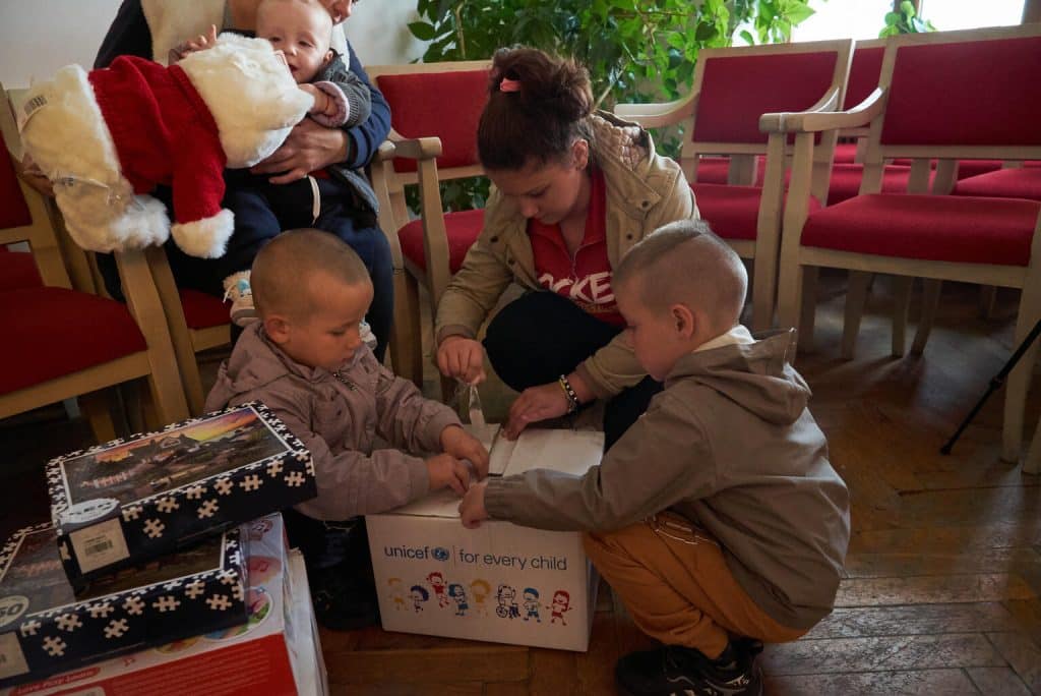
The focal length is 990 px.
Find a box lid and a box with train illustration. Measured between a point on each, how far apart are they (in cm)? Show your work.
Box lid: pixel (522, 462), depth: about 160.5 cm
Box with train illustration: pixel (174, 487), depth: about 125.1 cm
Difference across the image: about 43.8 cm
Depth difference = 160.5 - 125.1 = 35.4 cm
Distance = sqrt(difference across the image^2 + depth difference^2) = sqrt(43.8^2 + 35.4^2) = 56.3 cm
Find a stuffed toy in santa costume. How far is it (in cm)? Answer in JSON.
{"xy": [160, 141], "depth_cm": 159.9}
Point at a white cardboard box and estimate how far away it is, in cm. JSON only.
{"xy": [488, 561], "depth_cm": 154.4}
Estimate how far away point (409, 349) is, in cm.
237.2
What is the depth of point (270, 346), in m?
1.600
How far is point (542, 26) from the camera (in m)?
3.404
